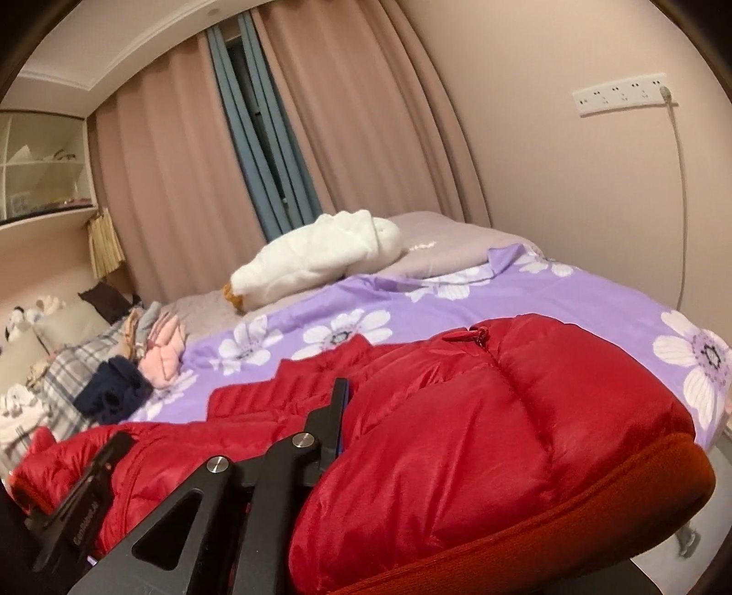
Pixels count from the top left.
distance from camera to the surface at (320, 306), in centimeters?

75.8 centimeters.

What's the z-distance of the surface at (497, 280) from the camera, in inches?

24.9 inches.

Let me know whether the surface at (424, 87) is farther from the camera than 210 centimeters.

No.

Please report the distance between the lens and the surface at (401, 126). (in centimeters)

130.0 centimeters.

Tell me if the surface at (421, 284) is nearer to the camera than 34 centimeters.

No.

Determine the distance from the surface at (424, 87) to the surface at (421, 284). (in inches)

54.7 inches.

